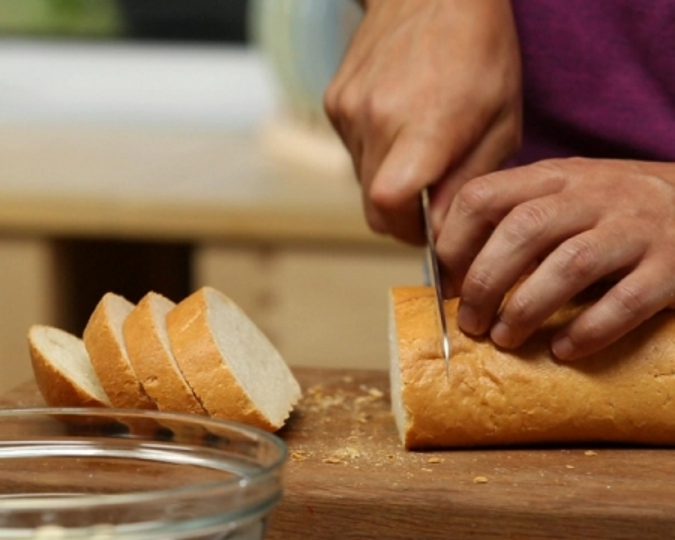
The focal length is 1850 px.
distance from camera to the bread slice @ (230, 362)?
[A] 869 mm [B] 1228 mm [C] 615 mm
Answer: [A]
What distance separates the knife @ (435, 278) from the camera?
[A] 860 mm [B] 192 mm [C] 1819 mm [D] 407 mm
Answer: [A]
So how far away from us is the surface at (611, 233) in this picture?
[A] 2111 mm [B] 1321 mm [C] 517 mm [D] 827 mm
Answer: [D]
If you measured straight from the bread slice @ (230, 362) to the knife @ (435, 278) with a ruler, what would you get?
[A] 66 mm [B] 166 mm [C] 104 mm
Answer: [C]
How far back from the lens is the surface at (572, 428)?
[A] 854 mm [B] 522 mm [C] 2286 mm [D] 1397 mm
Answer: [A]
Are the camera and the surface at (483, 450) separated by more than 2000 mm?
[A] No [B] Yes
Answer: [A]
